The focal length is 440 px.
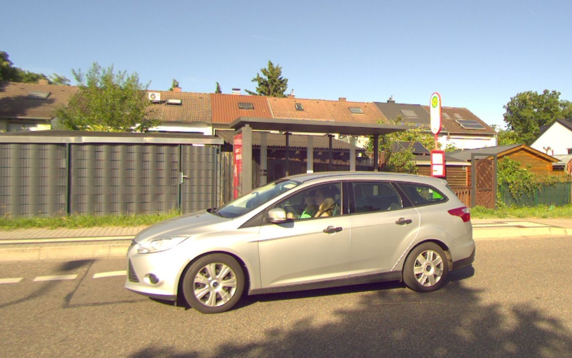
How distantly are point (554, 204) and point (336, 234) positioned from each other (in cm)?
1436

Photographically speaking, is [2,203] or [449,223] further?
[2,203]

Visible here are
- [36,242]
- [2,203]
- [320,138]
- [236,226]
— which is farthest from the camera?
[320,138]

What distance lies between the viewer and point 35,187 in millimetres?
10635

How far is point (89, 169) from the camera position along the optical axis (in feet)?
36.3

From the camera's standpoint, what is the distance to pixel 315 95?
4004cm

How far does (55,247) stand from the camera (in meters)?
7.47

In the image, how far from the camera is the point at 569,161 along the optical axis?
1685cm

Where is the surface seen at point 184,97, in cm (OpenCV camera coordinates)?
(-807, -639, 3636)

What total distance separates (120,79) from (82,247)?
1762cm

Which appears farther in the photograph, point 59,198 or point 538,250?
point 59,198

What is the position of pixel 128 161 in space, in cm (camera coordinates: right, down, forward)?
(-388, -43, 1138)

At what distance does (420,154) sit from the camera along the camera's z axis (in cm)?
1517

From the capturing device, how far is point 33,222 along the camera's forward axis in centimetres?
957

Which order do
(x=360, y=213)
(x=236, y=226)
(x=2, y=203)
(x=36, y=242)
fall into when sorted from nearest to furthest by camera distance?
(x=236, y=226), (x=360, y=213), (x=36, y=242), (x=2, y=203)

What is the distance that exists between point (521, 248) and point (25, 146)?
10866mm

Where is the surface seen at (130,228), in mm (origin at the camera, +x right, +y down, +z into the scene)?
(-3026, 934, 9005)

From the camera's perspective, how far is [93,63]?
23.3m

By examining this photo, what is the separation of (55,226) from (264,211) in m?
6.04

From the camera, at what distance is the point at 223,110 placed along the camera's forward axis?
115 feet

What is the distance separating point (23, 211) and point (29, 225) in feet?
4.78

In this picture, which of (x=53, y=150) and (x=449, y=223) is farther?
(x=53, y=150)

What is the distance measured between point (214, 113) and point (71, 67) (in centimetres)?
1219
